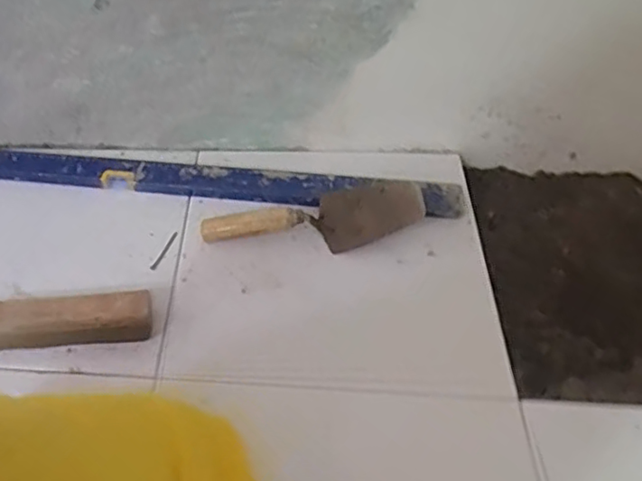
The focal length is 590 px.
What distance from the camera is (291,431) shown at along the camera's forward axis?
0.650 m

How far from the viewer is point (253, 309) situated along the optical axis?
75.4cm

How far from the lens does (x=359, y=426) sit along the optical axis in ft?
2.190

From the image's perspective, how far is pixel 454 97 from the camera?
0.883 metres

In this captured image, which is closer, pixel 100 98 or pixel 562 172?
pixel 100 98

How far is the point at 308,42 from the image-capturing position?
2.607 ft

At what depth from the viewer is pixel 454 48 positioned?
82.9 cm

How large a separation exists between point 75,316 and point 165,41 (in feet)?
1.283

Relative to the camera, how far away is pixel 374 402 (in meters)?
0.687

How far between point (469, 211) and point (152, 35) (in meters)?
0.495

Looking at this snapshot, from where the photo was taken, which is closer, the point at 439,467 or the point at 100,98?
the point at 439,467

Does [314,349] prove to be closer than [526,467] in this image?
No

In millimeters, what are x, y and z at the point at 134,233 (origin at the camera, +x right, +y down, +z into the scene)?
(-265, -10, 813)

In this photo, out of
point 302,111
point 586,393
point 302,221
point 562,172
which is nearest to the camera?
point 586,393

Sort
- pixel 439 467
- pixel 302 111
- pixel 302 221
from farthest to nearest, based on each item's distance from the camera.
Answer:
pixel 302 111
pixel 302 221
pixel 439 467

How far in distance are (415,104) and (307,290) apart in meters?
0.320

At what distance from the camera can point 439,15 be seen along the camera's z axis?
2.588ft

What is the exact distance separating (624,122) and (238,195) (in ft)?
1.814

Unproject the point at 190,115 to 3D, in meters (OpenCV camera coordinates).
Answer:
(-0.200, -0.192, 0.883)

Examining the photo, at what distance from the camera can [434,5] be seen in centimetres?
77.5

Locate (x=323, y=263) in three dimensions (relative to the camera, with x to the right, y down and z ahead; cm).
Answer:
(0.0, 3.1, 80.3)

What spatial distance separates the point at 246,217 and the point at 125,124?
0.284 m

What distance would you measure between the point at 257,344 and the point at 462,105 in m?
0.455
